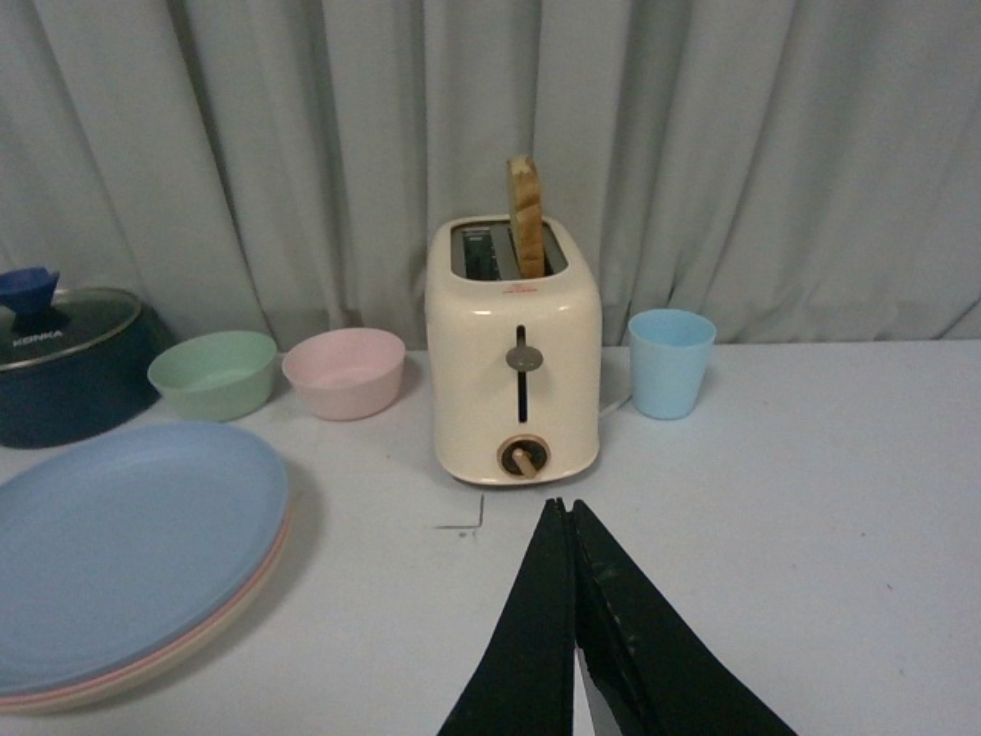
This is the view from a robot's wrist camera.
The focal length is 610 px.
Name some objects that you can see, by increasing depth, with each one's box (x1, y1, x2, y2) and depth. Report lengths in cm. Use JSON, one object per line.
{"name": "pink plate", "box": [0, 515, 288, 715], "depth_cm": 32.9}
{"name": "cream toaster", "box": [425, 215, 601, 486], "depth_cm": 39.4}
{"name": "blue plate", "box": [0, 422, 288, 698], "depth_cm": 43.7}
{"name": "bread slice", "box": [507, 155, 546, 279], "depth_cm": 44.6}
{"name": "blue cup", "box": [628, 308, 716, 420], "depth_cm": 51.6}
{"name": "dark blue pot", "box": [0, 288, 173, 448], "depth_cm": 53.7}
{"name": "gray curtain", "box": [0, 0, 981, 350], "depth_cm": 56.0}
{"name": "pink bowl", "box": [282, 328, 406, 420], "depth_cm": 63.8}
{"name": "green bowl", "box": [147, 331, 277, 422], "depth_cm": 64.2}

